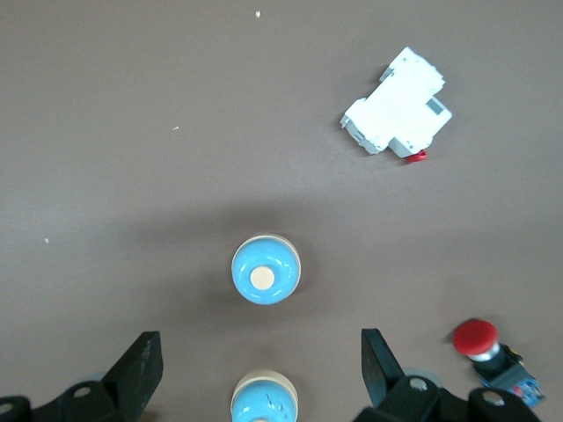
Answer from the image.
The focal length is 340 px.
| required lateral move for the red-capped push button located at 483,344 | Right |
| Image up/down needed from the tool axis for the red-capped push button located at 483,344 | Down |
